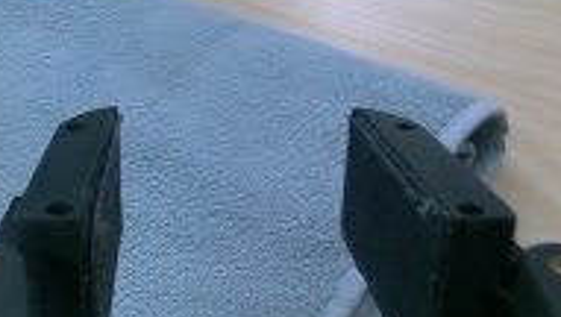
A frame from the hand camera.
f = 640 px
1. Q: distance between the folded blue towel at (42, 107) and the spot at (212, 118) in centimeters?
8.3
2. Tell me the distance between the camera and the spot at (24, 139). I need it in centimeters.
27.2
3. Find the distance between the spot at (212, 118) and the camera. I need it in centimeters.
27.2
